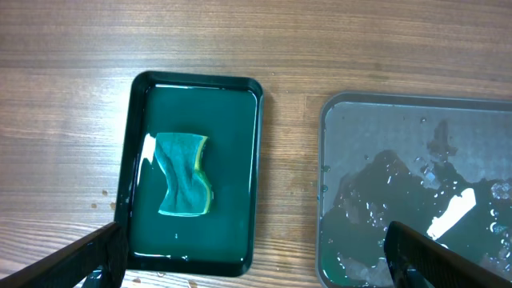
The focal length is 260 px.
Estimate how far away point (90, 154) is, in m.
0.391
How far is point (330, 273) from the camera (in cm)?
37.4
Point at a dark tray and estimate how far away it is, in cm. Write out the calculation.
Location: (205, 105)
Edges: (181, 272), (194, 75)
Span in pixels = sqrt((194 - 181)^2 + (272 - 75)^2) = 197 px
True span: about 27.7 cm
Distance = focal length * true span / span in pixels = 260 * 27.7 / 197 = 36.6 cm
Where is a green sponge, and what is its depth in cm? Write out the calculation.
Location: (178, 147)
Edges: (180, 133), (186, 216)
Span in pixels = sqrt((186 - 180)^2 + (216 - 133)^2) = 83 px
True span: about 11.6 cm
Distance = focal length * true span / span in pixels = 260 * 11.6 / 83 = 36.3 cm
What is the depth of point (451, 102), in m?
0.403
